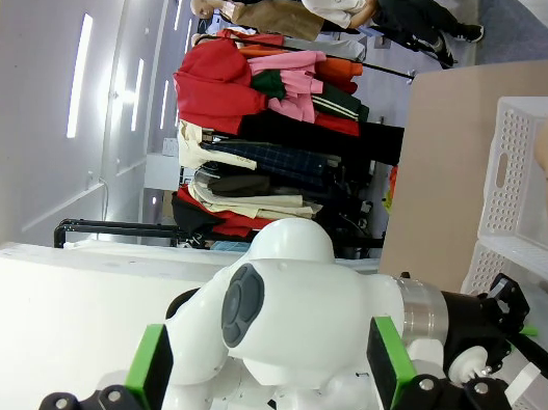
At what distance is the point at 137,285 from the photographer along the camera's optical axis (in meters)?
1.74

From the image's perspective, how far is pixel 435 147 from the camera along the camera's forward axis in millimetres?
749

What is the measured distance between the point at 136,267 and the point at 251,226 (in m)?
0.64

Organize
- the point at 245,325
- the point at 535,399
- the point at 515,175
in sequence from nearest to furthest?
the point at 245,325 < the point at 535,399 < the point at 515,175

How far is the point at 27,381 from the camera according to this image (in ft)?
5.56

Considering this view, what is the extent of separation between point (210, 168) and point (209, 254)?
0.57 m

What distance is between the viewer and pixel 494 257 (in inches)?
19.63

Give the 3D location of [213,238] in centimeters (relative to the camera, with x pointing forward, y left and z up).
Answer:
(192.9, 31.2, -17.1)

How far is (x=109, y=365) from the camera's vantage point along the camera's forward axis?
176.1cm

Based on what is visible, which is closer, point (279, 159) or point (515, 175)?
point (515, 175)

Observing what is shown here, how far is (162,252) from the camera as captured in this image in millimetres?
2162

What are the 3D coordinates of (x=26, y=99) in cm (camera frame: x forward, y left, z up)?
(192.5, 152.5, 67.6)

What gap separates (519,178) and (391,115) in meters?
2.16

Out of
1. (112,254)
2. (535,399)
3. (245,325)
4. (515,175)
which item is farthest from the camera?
(112,254)

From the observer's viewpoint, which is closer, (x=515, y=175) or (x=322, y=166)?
(x=515, y=175)

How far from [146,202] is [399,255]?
4.64 m

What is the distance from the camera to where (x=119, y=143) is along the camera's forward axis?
3.83 m

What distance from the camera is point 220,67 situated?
5.416 feet

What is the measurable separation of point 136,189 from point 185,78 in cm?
331.1

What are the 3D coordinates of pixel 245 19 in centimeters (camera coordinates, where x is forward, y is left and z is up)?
(285.2, 22.5, 153.7)

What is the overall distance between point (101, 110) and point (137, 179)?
162.0 centimetres

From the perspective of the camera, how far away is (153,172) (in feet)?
16.20

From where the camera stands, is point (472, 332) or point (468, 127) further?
point (468, 127)
